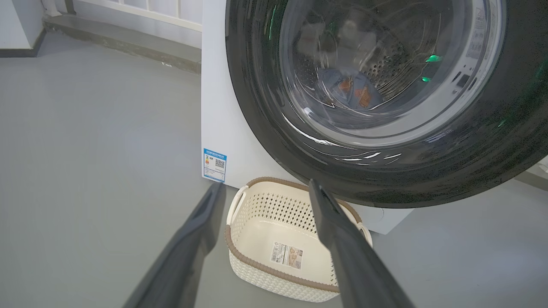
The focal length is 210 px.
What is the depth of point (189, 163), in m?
0.676
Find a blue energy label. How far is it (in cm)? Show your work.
Location: (214, 164)
Edges: (202, 164), (226, 166)
Apparent span = sqrt((226 - 202)**2 + (166 - 164)**2) = 24 px
Actual span ~ 7.1 cm
Distance from the camera = focal length * actual span / apparent span = 210 * 7.1 / 24 = 62.1 cm
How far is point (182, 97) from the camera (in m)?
0.961
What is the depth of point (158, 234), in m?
0.489
